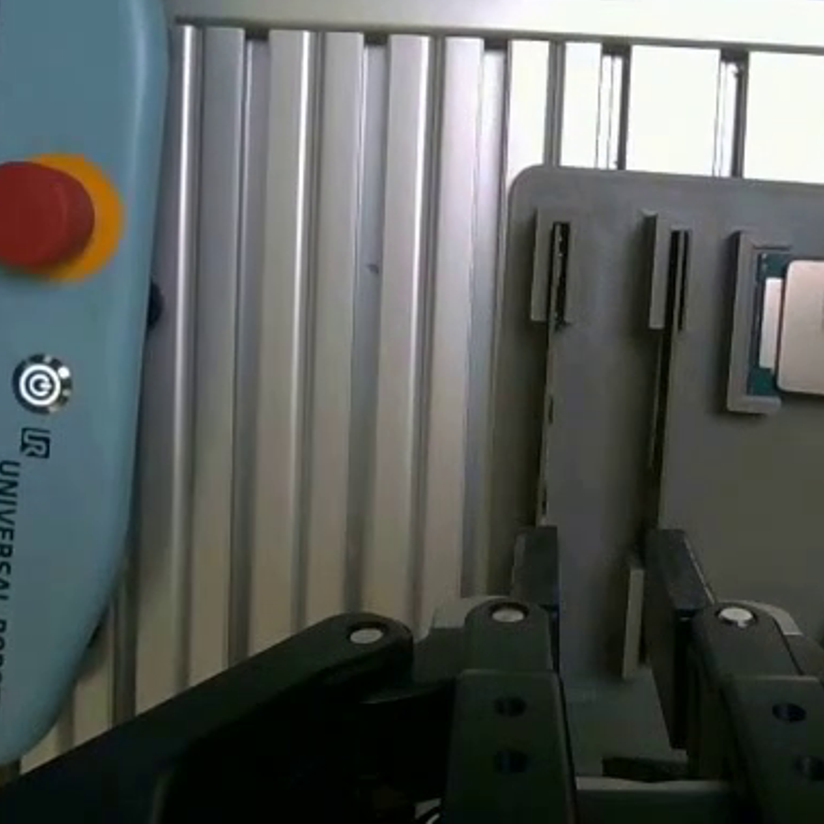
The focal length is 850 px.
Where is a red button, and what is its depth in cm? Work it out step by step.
Position in the image: (31, 216)
Opposite edges: (30, 162), (30, 270)
Apparent size = 270 − 162 = 108 px
Actual size ≈ 2.9 cm
Depth = focal length × actual size / apparent size = 850 × 2.9 / 108 = 22.8 cm
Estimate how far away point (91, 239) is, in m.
0.244
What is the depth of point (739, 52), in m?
0.286
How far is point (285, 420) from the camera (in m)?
0.289
